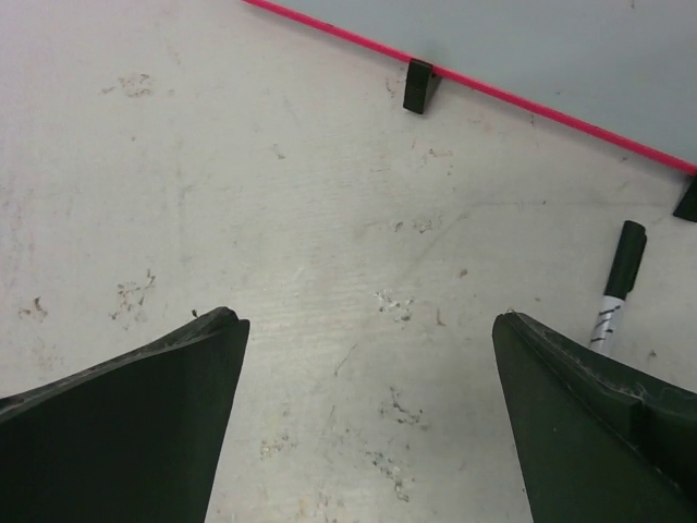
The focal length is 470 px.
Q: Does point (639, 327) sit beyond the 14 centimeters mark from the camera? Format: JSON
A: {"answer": true}
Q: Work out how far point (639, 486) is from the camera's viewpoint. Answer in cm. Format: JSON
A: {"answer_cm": 6.6}
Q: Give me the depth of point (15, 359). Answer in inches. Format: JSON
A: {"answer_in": 12.3}
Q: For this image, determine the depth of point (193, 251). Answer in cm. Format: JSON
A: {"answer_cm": 29.9}
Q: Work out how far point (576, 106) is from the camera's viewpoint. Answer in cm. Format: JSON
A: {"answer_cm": 26.2}
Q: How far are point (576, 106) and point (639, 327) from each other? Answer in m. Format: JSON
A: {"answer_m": 0.128}
